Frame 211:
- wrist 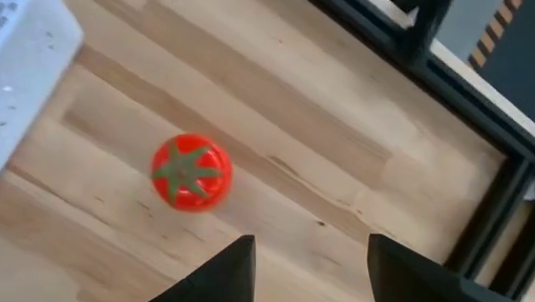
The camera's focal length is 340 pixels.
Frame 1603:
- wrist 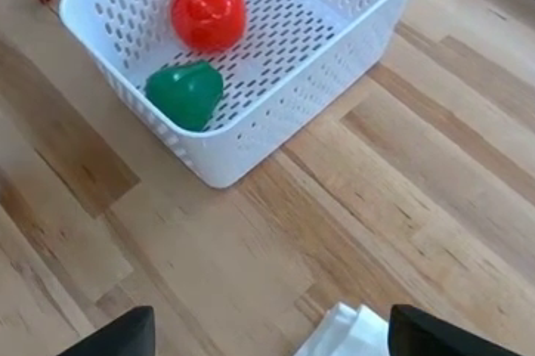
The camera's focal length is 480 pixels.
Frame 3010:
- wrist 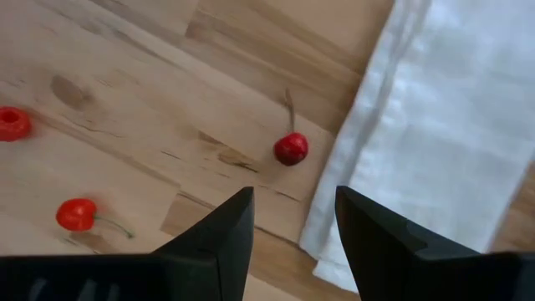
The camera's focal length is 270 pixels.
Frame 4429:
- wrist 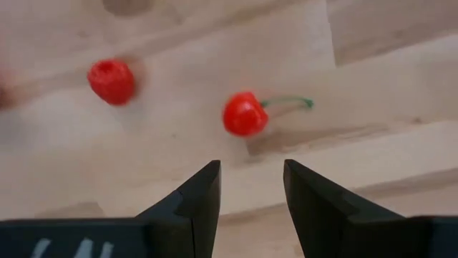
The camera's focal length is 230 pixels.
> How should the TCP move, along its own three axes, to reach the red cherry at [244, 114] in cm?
Move the gripper 0.5 centimeters to the left, 1.9 centimeters up and 2.6 centimeters forward.
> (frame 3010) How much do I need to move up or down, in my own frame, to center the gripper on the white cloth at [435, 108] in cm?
2.0 centimeters up in the wrist view.
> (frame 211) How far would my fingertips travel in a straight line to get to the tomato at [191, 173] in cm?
Estimated at 13.8 centimeters.
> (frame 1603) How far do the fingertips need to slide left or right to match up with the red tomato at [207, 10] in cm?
About 2.8 centimeters to the left.
